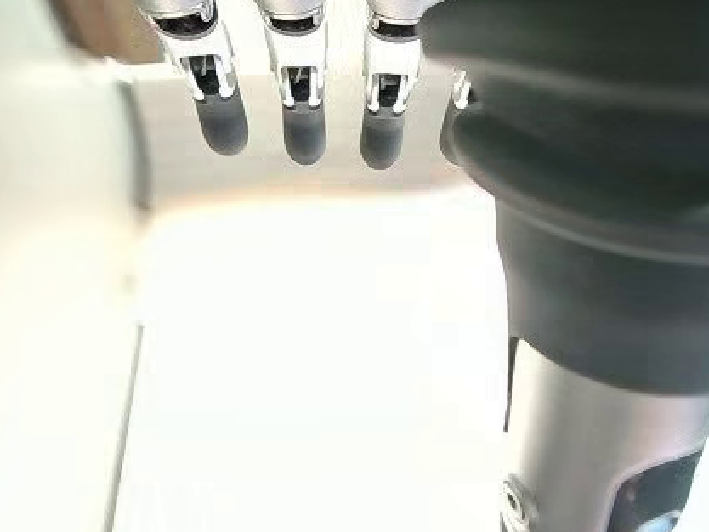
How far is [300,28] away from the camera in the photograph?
0.152 meters

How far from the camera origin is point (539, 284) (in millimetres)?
68

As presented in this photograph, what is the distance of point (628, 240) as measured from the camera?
0.179ft

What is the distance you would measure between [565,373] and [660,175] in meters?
0.030

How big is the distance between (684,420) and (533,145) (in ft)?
0.133

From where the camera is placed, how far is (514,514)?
0.319 ft

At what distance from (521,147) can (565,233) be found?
0.035 feet

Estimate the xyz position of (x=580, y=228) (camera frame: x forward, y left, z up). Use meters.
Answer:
(0.058, -0.024, 0.004)

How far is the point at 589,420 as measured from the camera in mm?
73

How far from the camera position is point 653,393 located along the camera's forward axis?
66mm

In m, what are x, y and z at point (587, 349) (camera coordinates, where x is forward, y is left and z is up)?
(0.067, -0.029, -0.010)

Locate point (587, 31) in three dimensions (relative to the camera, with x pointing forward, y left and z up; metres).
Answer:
(0.047, -0.020, 0.021)

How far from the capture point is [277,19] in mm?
147

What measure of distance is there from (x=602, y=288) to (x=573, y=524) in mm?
47

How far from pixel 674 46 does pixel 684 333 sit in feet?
0.102

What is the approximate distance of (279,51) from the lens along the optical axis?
165 mm

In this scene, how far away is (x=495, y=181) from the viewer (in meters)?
0.063

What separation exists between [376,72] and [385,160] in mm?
61
